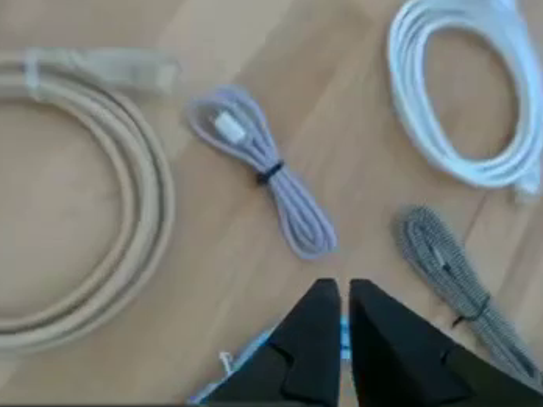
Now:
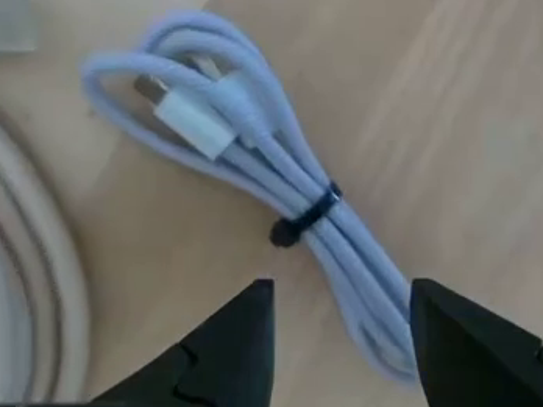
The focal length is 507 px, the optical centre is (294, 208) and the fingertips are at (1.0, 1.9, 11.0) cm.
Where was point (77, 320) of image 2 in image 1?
[174, 204]
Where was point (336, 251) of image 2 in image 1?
[283, 186]
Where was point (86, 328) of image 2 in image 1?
[174, 209]
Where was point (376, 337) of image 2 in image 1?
[299, 232]
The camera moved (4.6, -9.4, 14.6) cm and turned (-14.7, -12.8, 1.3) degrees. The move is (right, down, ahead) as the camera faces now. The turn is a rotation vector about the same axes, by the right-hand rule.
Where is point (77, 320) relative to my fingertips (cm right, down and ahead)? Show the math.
Match in image 1: (174, 204)
Lens distortion: small
With the camera's turn undone = (174, 204) rotated by (14.7, 12.8, -1.3) degrees = (286, 74)
Parallax in y = 74 - 320 = -246 px
Pixels from centre = 74 - 208 = -134 px
Depth = (focal length × move down - pixels from centre × move ahead) / parallax = (507 × (-9.4) - (-134) × 14.6) / (-246) = (-4765.8 - (-1956.4)) / (-246) = -2809.4 / (-246) = 11.4 cm
Right of the camera = (x - centre x) × depth / focal length = (77 - 294) × 11.4 / 507 = -4.9 cm
Down from the camera = (y - centre y) × depth / focal length = (320 - 208) × 11.4 / 507 = 2.5 cm
From the fingertips = (right, down, depth) - fingertips = (-4.9, 2.5, 11.4) - (1.0, 1.9, 11.0) = (-5.9, 0.6, 0.4) cm
Would closing now pinch that exact spot? no
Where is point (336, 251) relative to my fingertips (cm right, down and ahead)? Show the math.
Match in image 1: (283, 186)
Lens distortion: small
With the camera's turn undone = (283, 186) rotated by (14.7, 12.8, -1.3) degrees = (398, 48)
Parallax in y = 48 - 251 = -203 px
Pixels from centre = 48 - 208 = -160 px
Depth = (focal length × move down - pixels from centre × move ahead) / parallax = (507 × (-9.4) - (-160) × 14.6) / (-203) = (-4765.8 - (-2336)) / (-203) = -2429.8 / (-203) = 12.0 cm
Right of the camera = (x - centre x) × depth / focal length = (336 - 294) × 12.0 / 507 = 1.0 cm
Down from the camera = (y - centre y) × depth / focal length = (251 - 208) × 12.0 / 507 = 1.0 cm
From the fingertips = (right, down, depth) - fingertips = (1.0, 1.0, 12.0) - (1.0, 1.9, 11.0) = (0.0, -0.9, 1.0) cm
Would closing now pinch that exact spot? maybe
